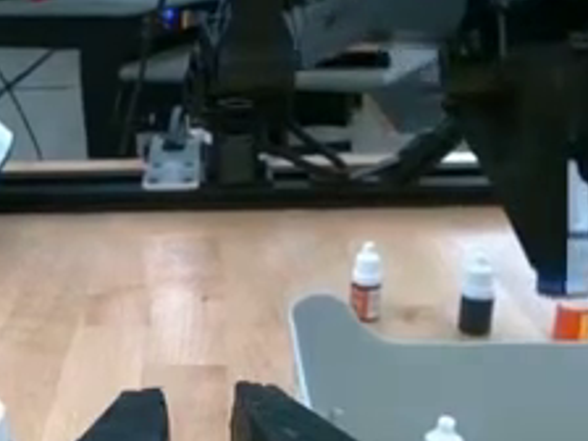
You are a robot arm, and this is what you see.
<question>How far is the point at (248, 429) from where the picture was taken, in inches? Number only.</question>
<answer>3.7</answer>
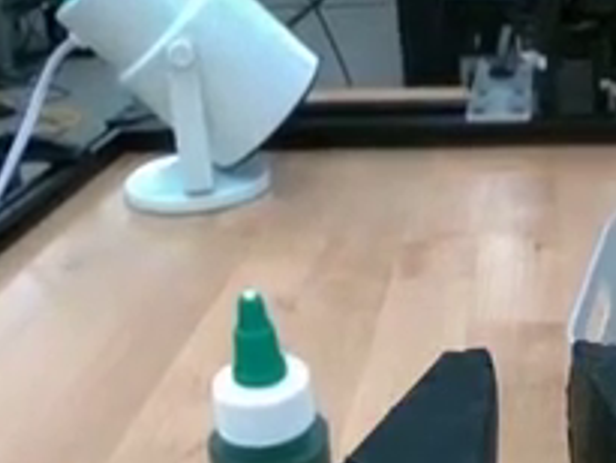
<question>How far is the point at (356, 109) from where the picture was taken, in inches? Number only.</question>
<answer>28.8</answer>
